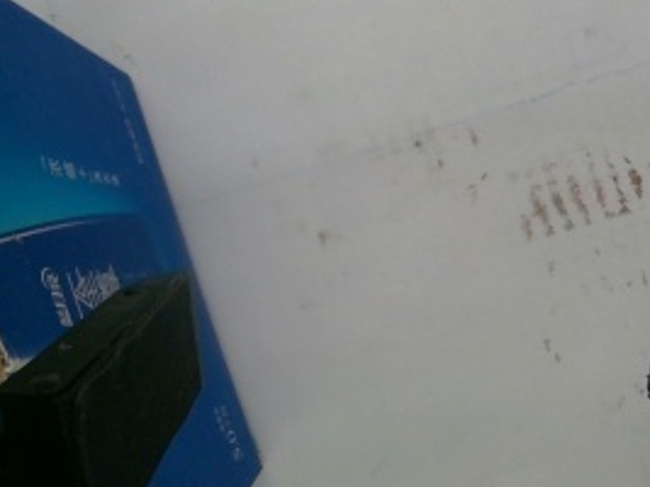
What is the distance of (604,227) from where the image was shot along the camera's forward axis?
0.288 metres

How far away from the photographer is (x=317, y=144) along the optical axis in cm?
30.8

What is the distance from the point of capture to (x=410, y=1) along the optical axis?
299 mm

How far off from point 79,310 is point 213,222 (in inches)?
4.95

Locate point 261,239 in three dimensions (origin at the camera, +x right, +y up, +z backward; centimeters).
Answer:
(-3.7, 0.2, -31.4)

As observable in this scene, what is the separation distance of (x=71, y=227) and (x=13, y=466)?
165mm

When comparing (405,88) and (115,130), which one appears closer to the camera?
(115,130)

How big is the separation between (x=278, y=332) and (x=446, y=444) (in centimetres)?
12.0

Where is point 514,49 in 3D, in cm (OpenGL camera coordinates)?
(10.7, 10.9, -29.2)

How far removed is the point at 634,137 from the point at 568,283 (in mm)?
90

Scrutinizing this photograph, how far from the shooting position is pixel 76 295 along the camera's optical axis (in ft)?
0.662

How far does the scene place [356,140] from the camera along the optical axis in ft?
1.002

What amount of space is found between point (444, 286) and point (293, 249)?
0.091m

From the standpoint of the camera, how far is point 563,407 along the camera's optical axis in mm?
295

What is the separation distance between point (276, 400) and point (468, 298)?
13.0 centimetres

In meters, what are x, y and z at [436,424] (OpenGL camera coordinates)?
(0.066, -0.108, -0.304)

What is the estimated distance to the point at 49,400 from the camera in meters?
0.061

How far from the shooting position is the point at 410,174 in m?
0.302

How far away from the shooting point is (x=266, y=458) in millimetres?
318

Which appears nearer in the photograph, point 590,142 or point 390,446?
point 590,142
